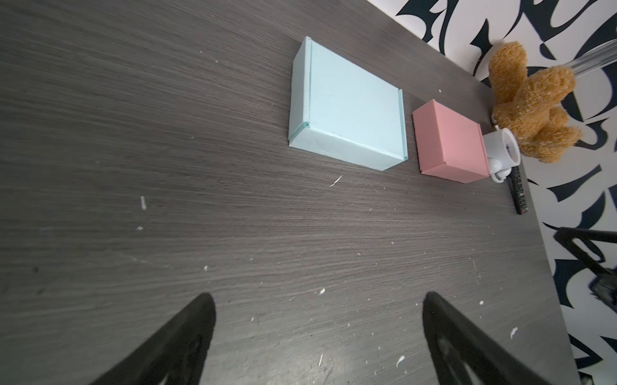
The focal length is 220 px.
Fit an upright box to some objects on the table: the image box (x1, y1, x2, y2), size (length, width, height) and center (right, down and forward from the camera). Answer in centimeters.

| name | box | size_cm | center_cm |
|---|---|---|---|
| light blue box | [289, 37, 408, 171] | [15.1, 10.7, 4.6] | [4.8, -9.2, 27.0] |

